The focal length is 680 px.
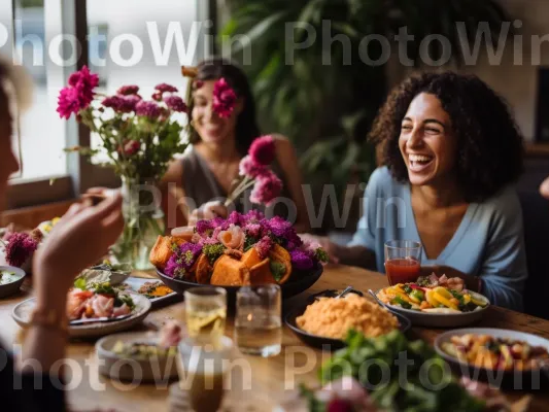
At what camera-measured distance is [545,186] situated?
1.32m

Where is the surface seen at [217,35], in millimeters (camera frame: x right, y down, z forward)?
(-348, -1047, 4161)

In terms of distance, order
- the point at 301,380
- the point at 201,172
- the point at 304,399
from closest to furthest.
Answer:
the point at 304,399 → the point at 301,380 → the point at 201,172

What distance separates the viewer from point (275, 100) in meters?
4.25

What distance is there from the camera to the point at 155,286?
184cm

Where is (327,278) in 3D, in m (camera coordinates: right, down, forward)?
(0.16, 0.21, 2.01)

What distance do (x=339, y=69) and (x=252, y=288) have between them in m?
3.01

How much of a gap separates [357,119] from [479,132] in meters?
2.14

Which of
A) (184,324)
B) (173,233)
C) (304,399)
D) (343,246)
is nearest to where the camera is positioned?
(304,399)

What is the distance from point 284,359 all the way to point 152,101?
0.96 meters

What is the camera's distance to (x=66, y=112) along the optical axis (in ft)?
6.27

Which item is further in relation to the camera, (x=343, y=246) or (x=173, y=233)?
(x=343, y=246)

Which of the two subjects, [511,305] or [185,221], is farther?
[185,221]

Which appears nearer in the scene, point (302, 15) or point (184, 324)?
point (184, 324)

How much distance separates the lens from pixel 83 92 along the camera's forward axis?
6.23ft

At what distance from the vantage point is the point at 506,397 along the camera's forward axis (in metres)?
1.23

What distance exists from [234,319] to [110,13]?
7.68 feet

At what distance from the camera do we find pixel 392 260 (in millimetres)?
1818

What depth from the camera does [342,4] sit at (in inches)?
161

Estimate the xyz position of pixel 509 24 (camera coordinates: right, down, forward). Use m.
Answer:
(1.73, -1.34, 5.01)

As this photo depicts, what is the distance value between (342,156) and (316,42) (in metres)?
0.74

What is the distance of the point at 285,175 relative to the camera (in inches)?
121

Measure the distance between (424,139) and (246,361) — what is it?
1.13 m
